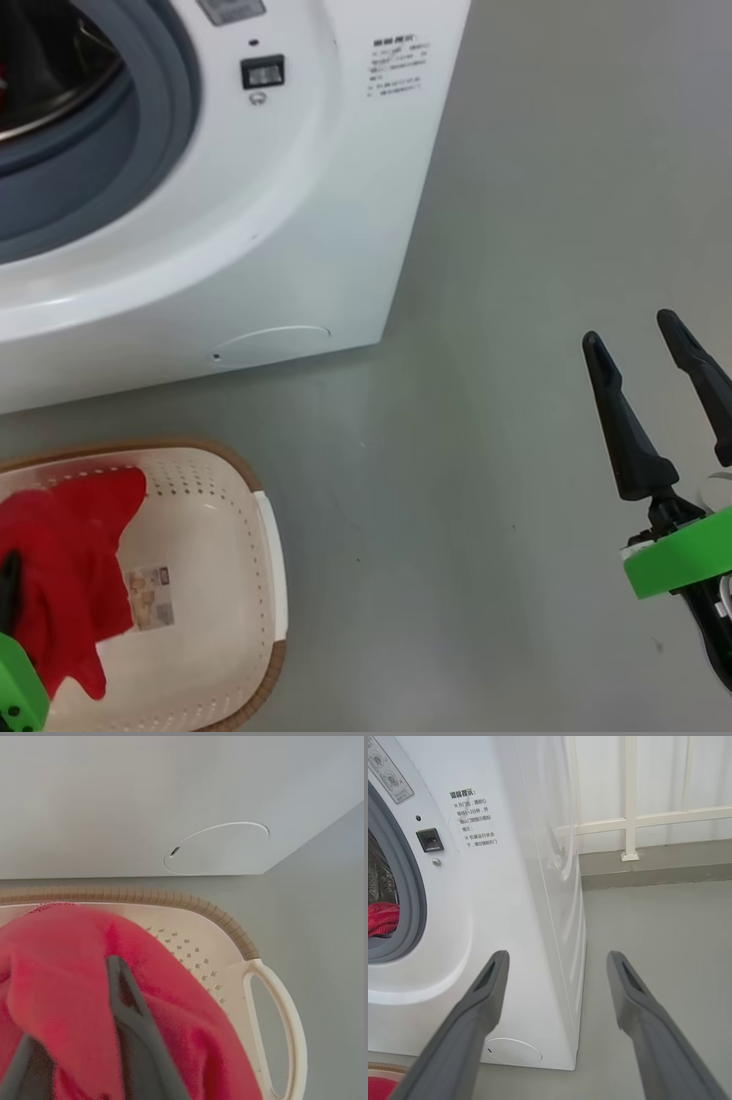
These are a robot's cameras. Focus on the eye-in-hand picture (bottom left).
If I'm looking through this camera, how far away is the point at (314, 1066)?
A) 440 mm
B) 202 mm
A) 440 mm
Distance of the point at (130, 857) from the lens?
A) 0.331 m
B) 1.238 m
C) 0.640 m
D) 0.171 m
A) 0.331 m
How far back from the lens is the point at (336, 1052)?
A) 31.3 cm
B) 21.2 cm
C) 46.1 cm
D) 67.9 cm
C) 46.1 cm
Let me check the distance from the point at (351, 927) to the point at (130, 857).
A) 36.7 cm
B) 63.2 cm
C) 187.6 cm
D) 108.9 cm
A) 36.7 cm
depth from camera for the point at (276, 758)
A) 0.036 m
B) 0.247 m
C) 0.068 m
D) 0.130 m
B) 0.247 m
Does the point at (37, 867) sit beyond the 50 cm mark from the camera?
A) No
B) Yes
A) No
